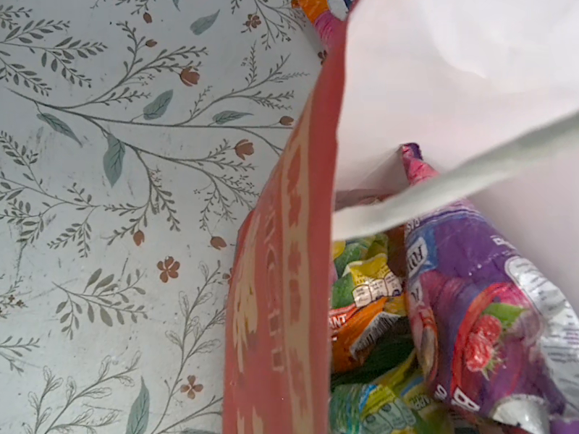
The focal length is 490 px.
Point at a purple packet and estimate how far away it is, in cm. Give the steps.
Location: (507, 354)
Edges: (433, 391), (568, 304)
Size in pixels = √((568 − 433)² + (391 − 304)²) = 161 px
True size ≈ 6.0 cm
Depth = focal length × true size ÷ size in pixels = 490 × 6.0 ÷ 161 = 18.3 cm
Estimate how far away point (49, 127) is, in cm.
37.0
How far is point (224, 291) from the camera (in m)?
0.353
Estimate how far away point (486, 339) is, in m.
0.184
